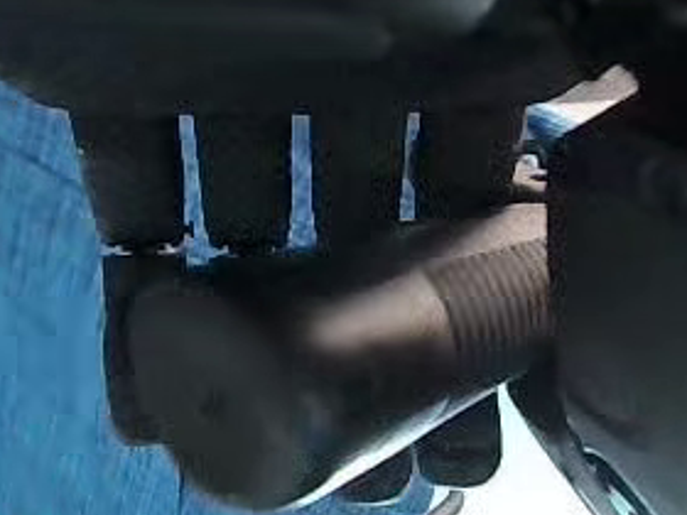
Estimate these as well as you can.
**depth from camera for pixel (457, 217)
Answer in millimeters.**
about 120 mm

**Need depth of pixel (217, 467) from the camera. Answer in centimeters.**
about 9.9 cm

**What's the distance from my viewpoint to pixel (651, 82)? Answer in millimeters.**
about 67 mm

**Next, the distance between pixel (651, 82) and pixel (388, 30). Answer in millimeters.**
about 23 mm

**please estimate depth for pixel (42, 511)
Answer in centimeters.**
about 44.0 cm

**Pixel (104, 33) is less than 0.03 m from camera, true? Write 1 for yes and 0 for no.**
0

